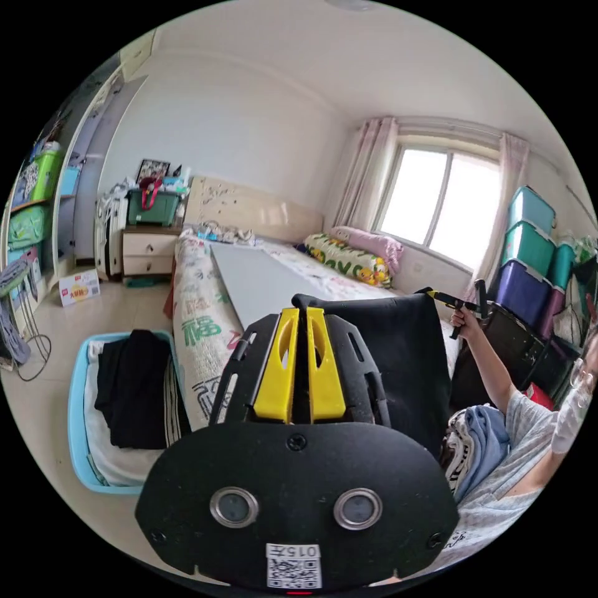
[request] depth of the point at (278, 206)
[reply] 2.56 m.
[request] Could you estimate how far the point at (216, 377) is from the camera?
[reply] 0.33 m.
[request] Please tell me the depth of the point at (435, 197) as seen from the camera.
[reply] 1.81 m.
